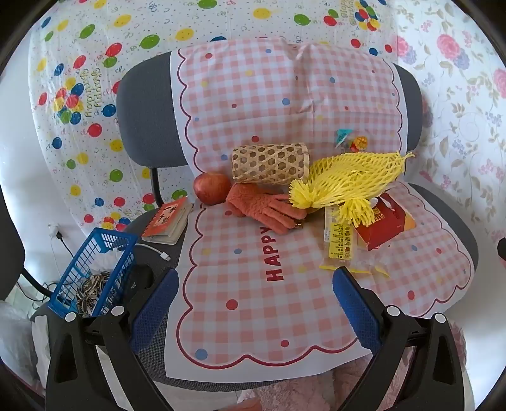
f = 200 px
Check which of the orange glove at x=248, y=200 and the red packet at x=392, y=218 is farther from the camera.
orange glove
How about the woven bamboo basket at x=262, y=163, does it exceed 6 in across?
no
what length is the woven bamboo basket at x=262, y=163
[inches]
5.3
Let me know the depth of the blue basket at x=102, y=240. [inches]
10.3
